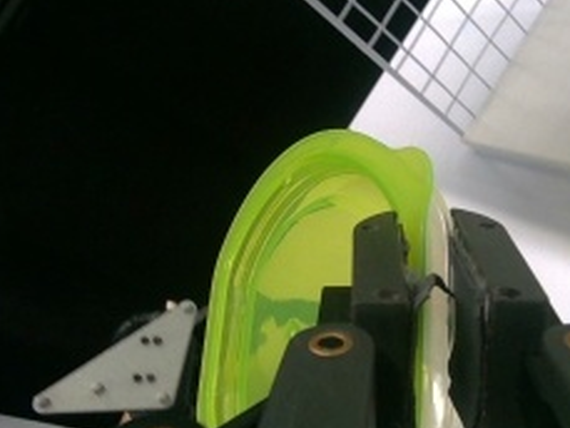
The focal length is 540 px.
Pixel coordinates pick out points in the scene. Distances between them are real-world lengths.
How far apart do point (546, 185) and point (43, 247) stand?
106.5cm

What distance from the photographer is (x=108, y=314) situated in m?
1.250

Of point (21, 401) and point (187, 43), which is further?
point (21, 401)

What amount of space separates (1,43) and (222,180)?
1.521 ft

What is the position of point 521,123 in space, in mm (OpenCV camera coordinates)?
(154, -60, 335)

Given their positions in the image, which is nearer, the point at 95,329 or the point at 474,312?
the point at 474,312

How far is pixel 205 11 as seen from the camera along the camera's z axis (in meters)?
1.128

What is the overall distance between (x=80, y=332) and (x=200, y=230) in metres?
0.329

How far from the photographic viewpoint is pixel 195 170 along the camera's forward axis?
1.217 meters

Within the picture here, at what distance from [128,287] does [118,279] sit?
2.8cm

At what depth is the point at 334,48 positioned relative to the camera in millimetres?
1233

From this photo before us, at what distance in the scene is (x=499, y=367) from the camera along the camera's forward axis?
0.253ft

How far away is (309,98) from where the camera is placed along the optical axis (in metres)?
1.246

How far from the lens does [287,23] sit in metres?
1.186

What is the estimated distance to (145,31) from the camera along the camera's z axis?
1106 mm

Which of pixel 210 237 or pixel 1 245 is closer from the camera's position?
pixel 1 245

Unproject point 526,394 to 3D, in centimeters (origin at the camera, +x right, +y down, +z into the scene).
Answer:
(3.5, 2.7, 7.4)
